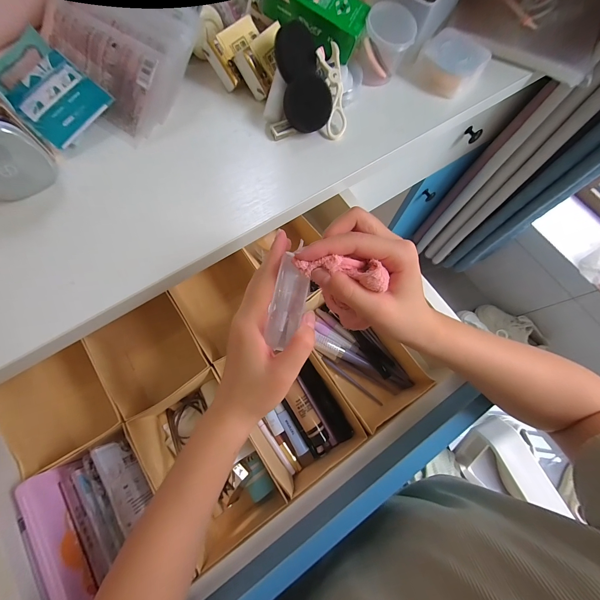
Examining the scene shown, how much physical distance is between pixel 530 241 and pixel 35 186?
1.152m

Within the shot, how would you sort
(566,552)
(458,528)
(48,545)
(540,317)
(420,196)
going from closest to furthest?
(566,552), (458,528), (48,545), (420,196), (540,317)

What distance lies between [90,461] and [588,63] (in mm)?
827

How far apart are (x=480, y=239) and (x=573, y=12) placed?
1.694ft

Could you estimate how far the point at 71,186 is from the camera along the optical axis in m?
0.331

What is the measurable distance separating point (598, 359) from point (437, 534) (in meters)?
1.034

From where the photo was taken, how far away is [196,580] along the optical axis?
0.286 meters

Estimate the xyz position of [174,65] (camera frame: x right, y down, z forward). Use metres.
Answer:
(-0.148, -0.278, 0.333)

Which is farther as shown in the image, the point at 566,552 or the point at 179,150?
the point at 179,150

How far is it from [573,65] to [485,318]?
0.836 meters

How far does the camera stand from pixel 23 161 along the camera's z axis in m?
0.293

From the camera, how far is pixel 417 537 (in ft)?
0.793

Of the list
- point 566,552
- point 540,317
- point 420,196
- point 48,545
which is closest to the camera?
point 566,552

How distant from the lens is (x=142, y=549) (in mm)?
211

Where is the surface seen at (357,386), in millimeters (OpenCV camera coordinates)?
(88, 132, 430)

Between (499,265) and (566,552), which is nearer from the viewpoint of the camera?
(566,552)

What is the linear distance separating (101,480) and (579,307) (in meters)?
1.205

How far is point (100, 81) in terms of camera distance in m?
0.346

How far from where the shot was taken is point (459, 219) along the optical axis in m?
0.832

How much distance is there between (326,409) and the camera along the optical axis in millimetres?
399

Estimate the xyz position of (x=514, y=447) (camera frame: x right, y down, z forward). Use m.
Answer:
(0.321, 0.221, 0.420)

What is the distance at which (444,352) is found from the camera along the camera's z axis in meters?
0.228

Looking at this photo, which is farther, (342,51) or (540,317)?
(540,317)
